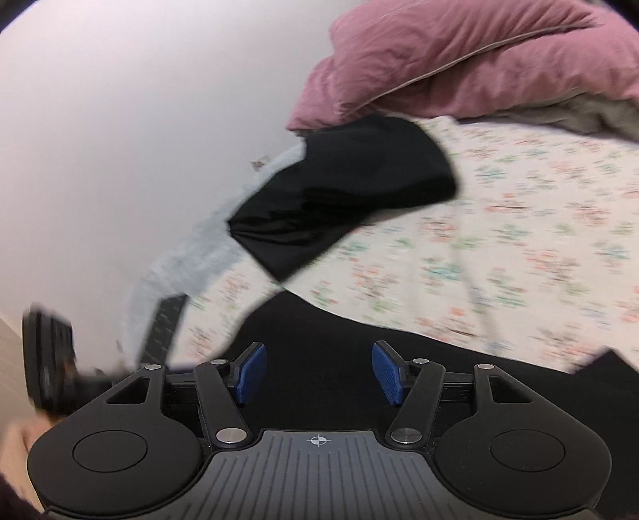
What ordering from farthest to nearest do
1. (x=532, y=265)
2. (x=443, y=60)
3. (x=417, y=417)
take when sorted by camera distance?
(x=443, y=60) → (x=532, y=265) → (x=417, y=417)

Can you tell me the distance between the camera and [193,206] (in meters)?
1.070

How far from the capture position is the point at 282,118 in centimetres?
111.2

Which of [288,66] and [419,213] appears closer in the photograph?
[419,213]

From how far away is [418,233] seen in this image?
1.135 ft

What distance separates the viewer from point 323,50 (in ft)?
3.538

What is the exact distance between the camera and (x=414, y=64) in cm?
47.3

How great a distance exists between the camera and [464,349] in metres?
0.215

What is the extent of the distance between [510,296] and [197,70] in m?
1.223

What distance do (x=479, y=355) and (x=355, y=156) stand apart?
0.313 metres

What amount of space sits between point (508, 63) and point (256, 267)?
1.958 feet

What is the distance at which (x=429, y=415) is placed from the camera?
6.2 cm

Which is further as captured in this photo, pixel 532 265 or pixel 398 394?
pixel 532 265

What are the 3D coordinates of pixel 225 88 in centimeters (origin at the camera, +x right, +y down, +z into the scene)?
(-37.8, -73.8, 95.5)

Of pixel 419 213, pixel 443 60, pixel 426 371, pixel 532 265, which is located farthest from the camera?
pixel 443 60

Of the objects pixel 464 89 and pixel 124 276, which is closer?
pixel 464 89

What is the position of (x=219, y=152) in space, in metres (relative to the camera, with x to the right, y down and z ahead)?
(-0.404, -0.486, 1.046)

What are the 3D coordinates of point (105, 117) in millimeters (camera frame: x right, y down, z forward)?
(-806, -591, 765)

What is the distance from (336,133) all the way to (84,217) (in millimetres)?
1005

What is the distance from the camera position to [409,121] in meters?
0.490

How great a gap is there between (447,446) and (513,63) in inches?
24.73

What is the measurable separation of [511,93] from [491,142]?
0.137 m

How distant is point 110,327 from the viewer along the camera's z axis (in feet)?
3.356
